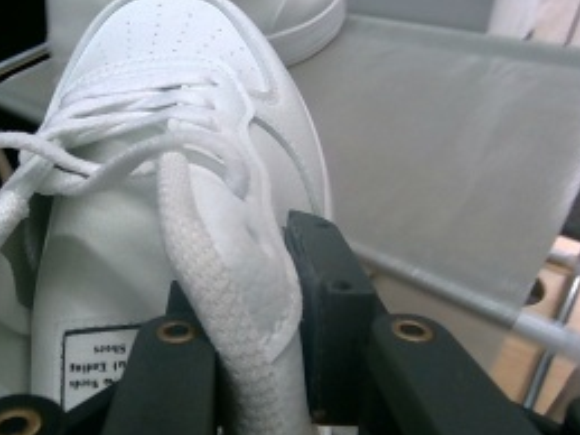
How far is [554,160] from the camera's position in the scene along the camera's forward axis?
290 millimetres

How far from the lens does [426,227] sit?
25.5cm

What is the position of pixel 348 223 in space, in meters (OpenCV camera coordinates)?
(0.029, 0.003, 0.258)

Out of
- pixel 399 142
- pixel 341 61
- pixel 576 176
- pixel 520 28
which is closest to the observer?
pixel 576 176

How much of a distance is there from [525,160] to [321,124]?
4.74 inches

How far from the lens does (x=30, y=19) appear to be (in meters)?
1.26

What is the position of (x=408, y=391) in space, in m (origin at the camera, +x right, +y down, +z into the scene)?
(0.015, 0.022, 0.063)

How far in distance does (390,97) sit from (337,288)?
0.948 ft

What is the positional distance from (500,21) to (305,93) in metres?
1.64

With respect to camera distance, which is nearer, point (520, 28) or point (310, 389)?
point (310, 389)

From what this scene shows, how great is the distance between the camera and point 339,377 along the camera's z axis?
8.0 centimetres

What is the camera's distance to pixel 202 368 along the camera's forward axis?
64 mm

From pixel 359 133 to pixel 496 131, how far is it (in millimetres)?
80

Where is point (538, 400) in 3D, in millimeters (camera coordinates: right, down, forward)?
(177, 132, 374)

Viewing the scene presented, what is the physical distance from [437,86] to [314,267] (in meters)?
0.30

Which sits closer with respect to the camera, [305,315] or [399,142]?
[305,315]

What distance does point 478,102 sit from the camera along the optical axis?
33.8 cm

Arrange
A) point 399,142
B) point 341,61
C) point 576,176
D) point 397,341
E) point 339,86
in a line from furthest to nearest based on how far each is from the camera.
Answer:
point 341,61
point 339,86
point 399,142
point 576,176
point 397,341

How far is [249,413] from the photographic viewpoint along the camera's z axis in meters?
0.07

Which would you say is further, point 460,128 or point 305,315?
point 460,128

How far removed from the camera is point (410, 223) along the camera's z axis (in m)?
0.26

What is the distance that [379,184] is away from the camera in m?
0.28

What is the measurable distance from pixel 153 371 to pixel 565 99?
0.34 metres
